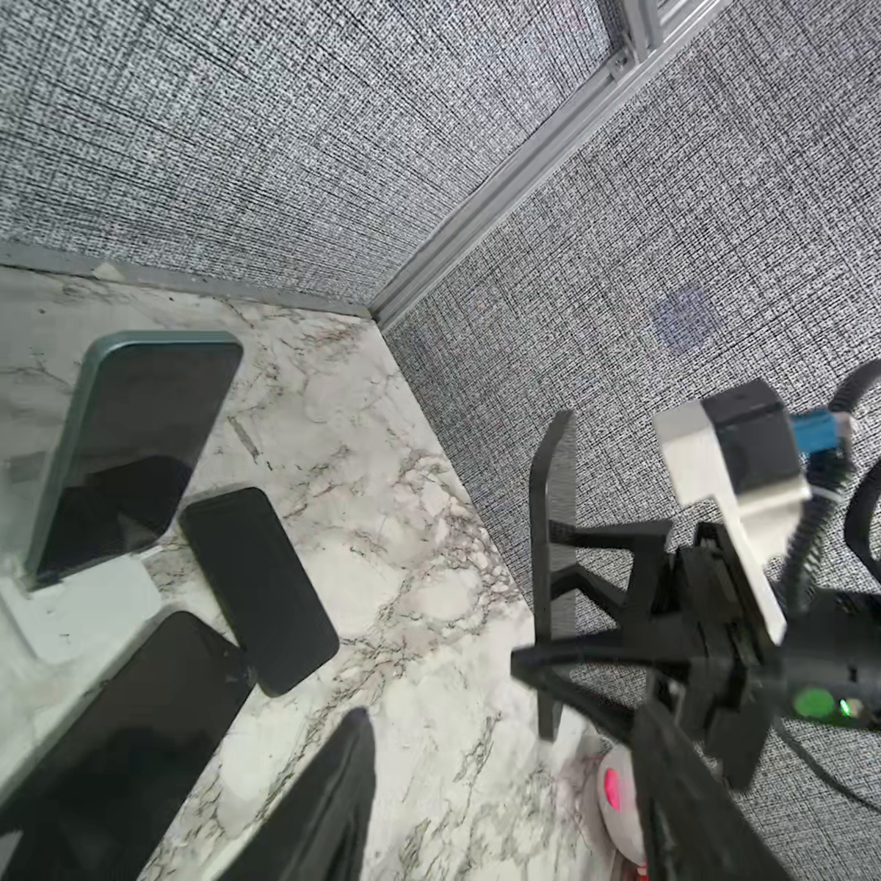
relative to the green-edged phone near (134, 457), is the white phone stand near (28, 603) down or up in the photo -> down
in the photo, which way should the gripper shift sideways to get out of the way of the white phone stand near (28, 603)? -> right
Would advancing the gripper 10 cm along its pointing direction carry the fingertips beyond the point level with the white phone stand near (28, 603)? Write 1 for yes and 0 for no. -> 0
